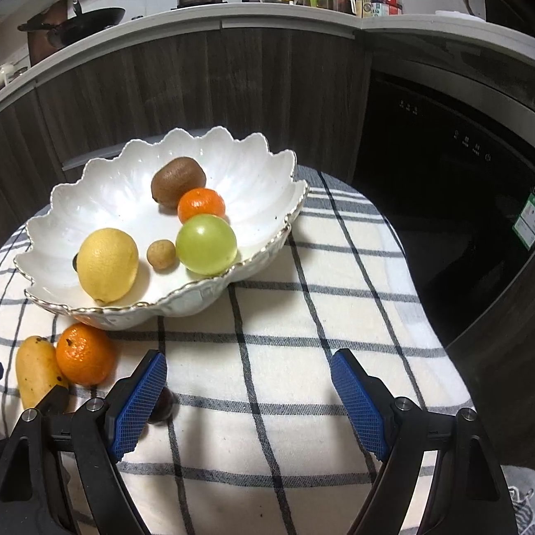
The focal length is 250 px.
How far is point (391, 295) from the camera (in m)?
0.203
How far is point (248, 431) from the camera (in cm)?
14.2
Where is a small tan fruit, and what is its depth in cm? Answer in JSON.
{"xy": [161, 255], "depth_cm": 20.4}
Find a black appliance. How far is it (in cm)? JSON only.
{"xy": [453, 181], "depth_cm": 31.7}
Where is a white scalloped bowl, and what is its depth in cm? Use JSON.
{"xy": [254, 182], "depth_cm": 26.4}
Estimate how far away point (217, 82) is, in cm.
52.3
